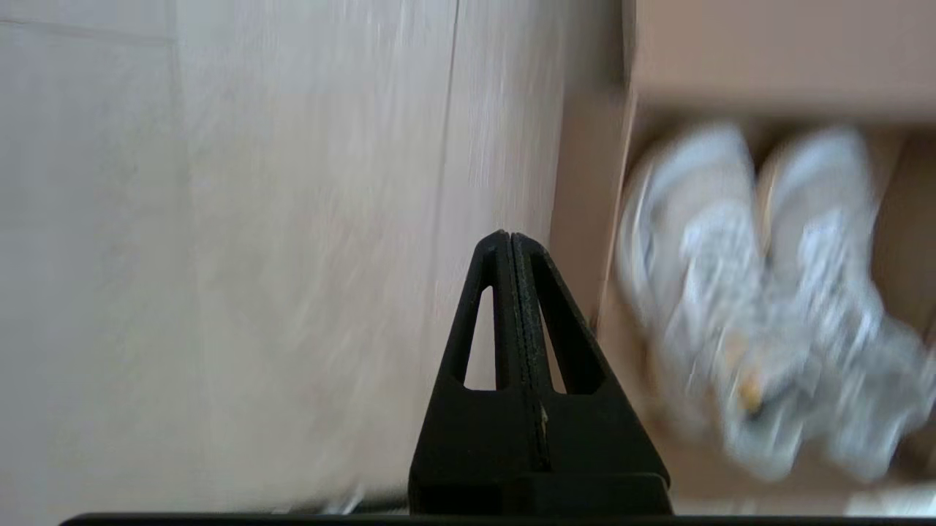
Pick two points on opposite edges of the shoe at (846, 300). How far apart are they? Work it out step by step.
Real size ≈ 26.0 cm
Endpoints: (796, 139), (894, 449)
Apparent size = √((894 − 796)² + (449 − 139)²) = 325 px
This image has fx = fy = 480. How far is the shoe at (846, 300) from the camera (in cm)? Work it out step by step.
Distance = focal length × real size / apparent size = 480 × 26.0 / 325 = 38.4 cm
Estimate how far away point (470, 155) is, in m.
0.41
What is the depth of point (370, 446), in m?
0.48
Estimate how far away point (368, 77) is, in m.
0.38
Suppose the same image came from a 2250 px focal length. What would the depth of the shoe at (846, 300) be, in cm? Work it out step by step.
Distance = focal length × real size / apparent size = 2250 × 26.0 / 325 = 180.0 cm
